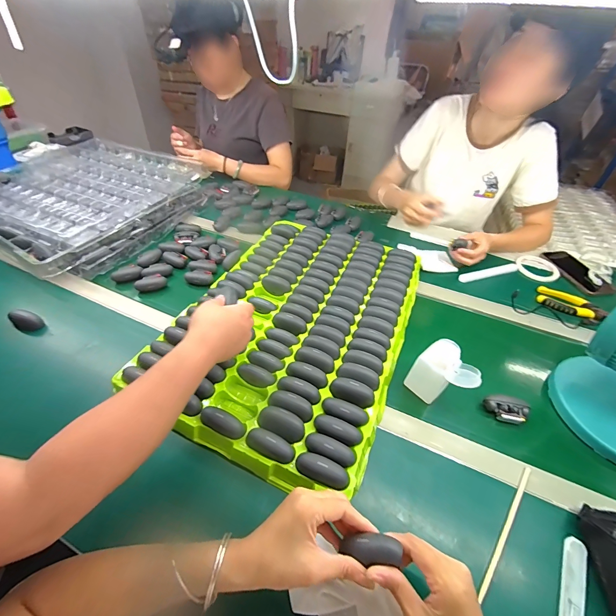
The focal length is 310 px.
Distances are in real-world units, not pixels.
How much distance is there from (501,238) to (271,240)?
61.9cm

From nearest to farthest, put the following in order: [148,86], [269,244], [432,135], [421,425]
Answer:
[421,425]
[269,244]
[432,135]
[148,86]

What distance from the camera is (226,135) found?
42.76 inches

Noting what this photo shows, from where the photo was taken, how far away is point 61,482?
0.899 feet

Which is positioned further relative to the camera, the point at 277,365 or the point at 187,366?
the point at 277,365

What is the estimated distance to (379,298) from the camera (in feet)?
2.141

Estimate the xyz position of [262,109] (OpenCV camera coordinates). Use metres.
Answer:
(-0.153, -0.660, 1.025)

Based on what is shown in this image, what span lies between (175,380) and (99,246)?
0.501m

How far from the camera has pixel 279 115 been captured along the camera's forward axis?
1042 mm

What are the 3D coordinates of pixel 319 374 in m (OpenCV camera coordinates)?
(0.016, 0.106, 0.496)

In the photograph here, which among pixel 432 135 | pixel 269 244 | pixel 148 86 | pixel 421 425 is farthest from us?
pixel 148 86

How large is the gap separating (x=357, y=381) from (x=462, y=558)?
0.234 metres

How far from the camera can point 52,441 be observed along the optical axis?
29.4cm

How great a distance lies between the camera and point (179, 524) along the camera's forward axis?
1.570 feet

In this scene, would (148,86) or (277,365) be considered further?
(148,86)

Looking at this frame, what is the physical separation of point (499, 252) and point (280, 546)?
2.845 ft

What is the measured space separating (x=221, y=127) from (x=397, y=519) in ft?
3.962

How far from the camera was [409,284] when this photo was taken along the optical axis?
0.689 m

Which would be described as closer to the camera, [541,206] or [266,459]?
[266,459]

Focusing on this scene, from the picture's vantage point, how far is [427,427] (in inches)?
20.09

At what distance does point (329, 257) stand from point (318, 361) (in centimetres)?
29.3

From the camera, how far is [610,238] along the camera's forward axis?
0.938 metres

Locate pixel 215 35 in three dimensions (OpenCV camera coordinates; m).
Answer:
(-0.268, -0.788, 0.883)
